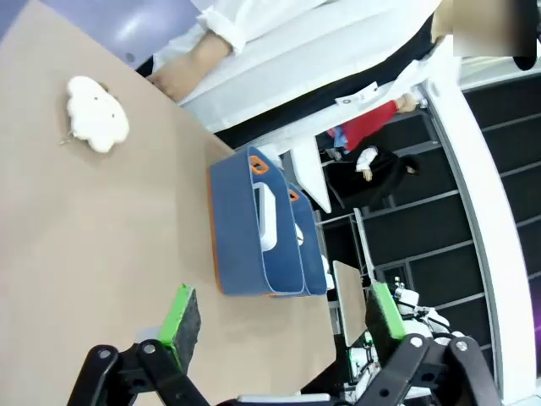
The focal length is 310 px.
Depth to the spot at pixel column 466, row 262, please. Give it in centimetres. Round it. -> 415
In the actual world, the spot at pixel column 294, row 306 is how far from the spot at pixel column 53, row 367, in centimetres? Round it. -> 67
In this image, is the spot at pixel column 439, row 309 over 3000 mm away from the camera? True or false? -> True.
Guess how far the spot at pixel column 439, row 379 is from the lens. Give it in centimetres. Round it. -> 9
